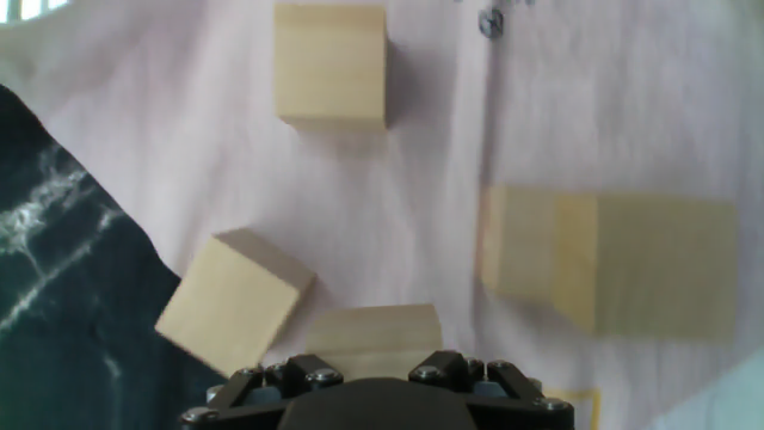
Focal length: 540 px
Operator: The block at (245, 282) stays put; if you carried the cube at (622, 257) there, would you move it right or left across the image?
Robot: left
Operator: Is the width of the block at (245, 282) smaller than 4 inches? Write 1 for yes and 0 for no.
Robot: 1
